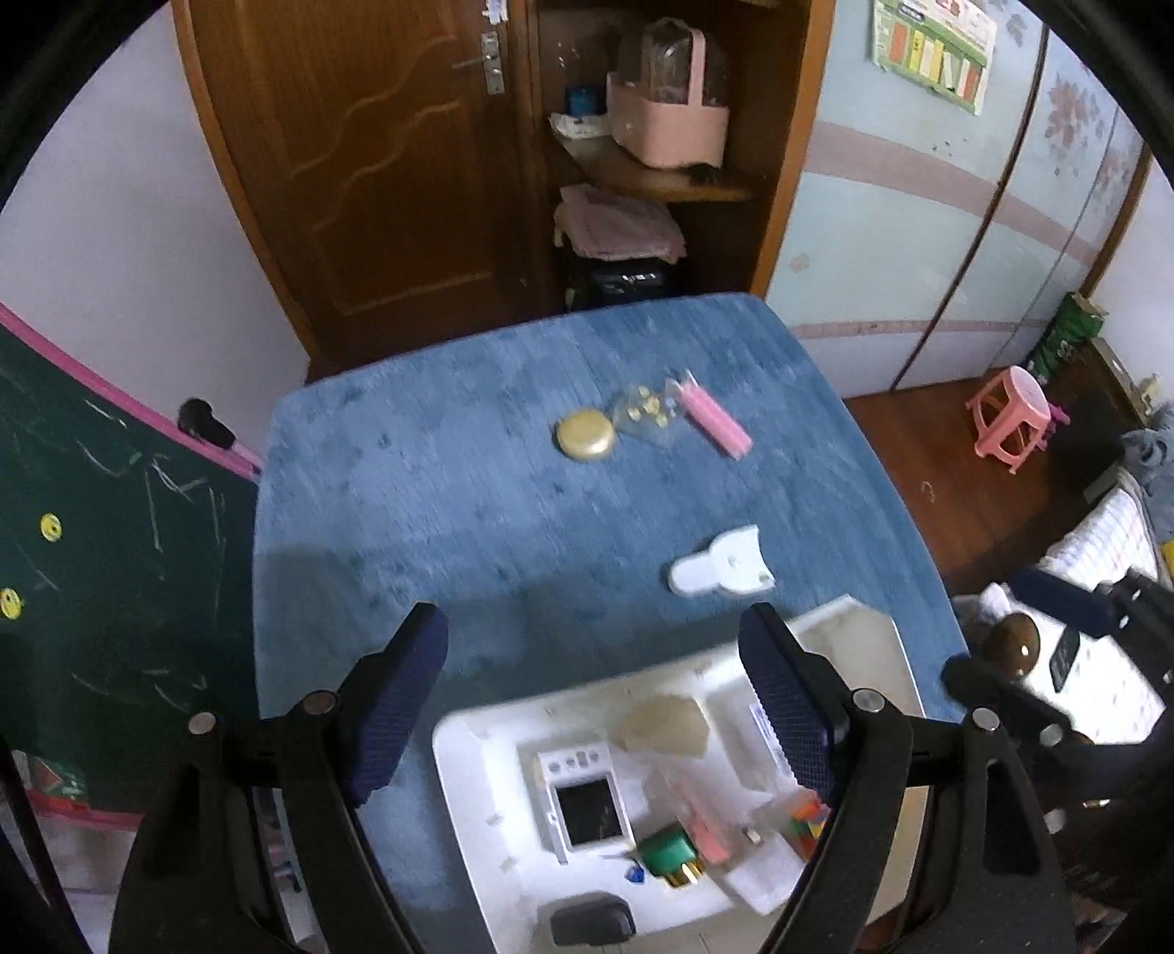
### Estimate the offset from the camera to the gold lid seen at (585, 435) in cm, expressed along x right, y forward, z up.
[-0.3, 41.9, 5.2]

